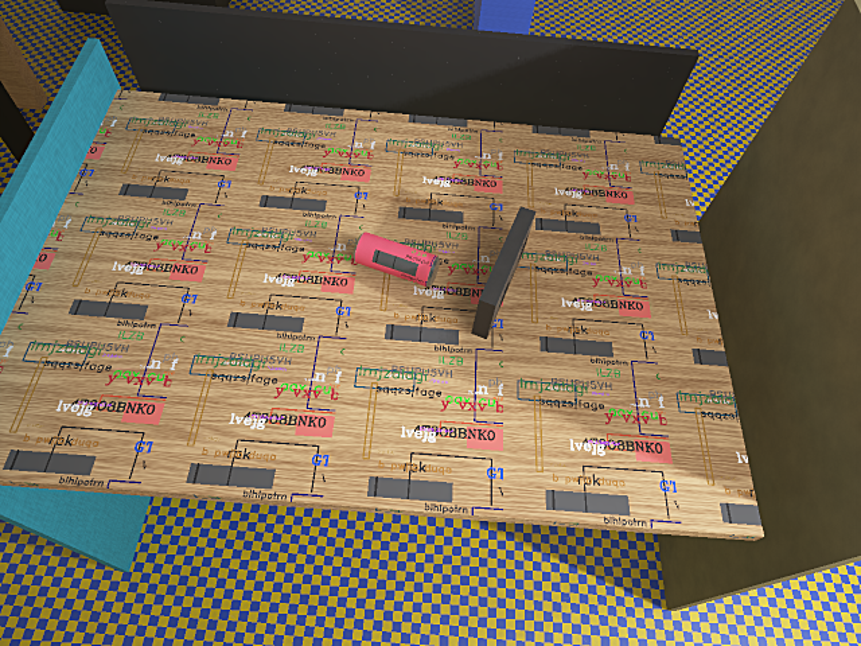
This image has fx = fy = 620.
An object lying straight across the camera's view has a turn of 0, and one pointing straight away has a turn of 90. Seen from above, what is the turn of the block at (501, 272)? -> 68°
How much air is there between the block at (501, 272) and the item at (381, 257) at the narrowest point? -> 8.9 centimetres
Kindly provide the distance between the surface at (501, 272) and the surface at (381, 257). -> 19.7 centimetres
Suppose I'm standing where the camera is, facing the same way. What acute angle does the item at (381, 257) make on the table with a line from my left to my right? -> 20°
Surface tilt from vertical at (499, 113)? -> 0°
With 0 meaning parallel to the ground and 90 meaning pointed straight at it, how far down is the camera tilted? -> 59°
